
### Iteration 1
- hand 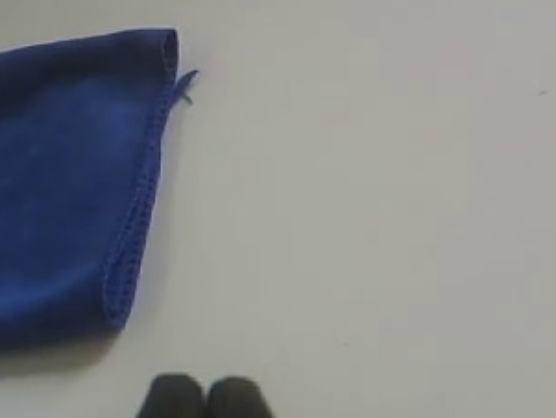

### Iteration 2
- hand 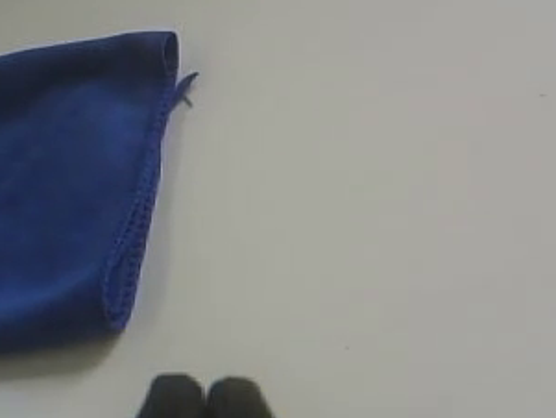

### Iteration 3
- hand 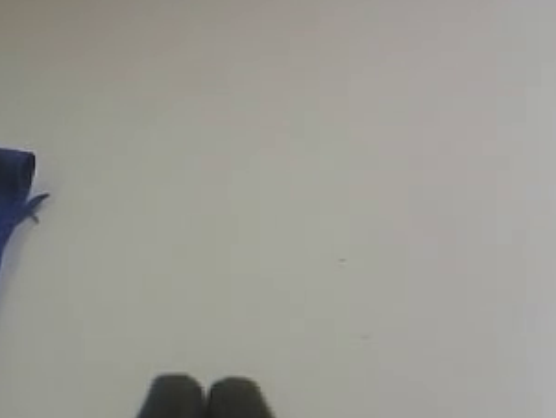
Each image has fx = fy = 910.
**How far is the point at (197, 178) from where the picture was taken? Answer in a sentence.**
In this image, the depth of the point at (197, 178) is roughly 45.6 centimeters.

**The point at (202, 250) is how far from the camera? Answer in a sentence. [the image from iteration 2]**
The estimated depth of the point at (202, 250) from the camera is 34.3 centimeters.

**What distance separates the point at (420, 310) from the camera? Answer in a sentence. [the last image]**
Relative to the camera, the point at (420, 310) sits at a depth of 37.0 centimeters.

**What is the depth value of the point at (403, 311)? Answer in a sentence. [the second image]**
From the lens, the point at (403, 311) is about 29.9 centimeters away.

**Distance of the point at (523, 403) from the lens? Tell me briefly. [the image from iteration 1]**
The point at (523, 403) sits 26.5 centimeters from the camera.

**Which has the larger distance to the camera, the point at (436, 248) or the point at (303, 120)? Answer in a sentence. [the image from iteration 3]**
Of the point at (436, 248) and the point at (303, 120), the one sitting further away is the point at (303, 120).

